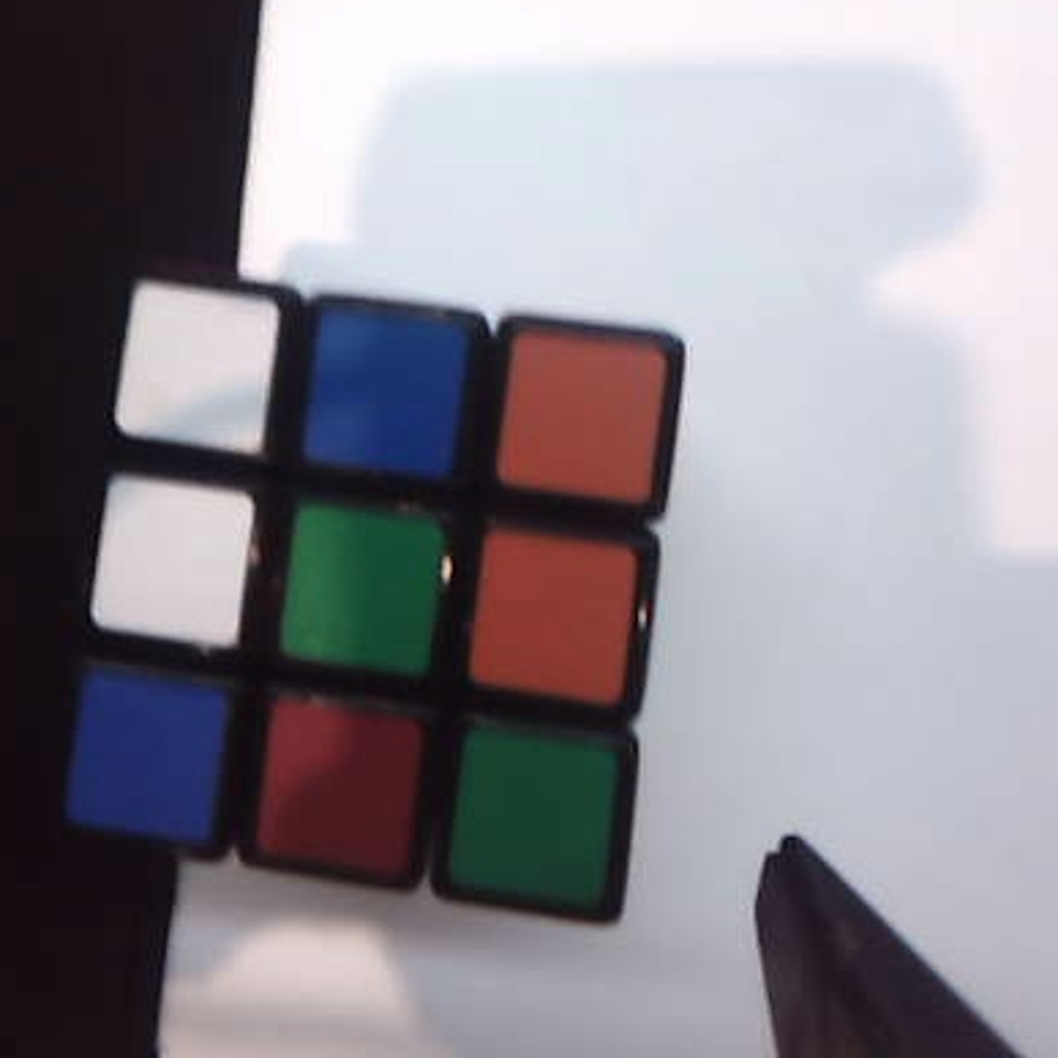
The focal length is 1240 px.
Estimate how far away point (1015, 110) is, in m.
0.172
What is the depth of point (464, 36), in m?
0.180
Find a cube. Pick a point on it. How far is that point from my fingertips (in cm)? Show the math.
Where the fingertips would meet: at (308, 882), depth: about 9.6 cm
Cube: at (538, 827), depth: about 11.9 cm
Ahead = object depth - fingertip depth = 11.9 - 9.6 = 2.3 cm
Right of the fingertips: about 2.0 cm
Down from the fingertips: about 0.4 cm
Straight-line distance = sqrt(ahead^2 + right^2 + down^2) = sqrt(2.3^2 + 2.0^2 + 0.4^2) = 3.1 cm
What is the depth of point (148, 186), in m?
0.181
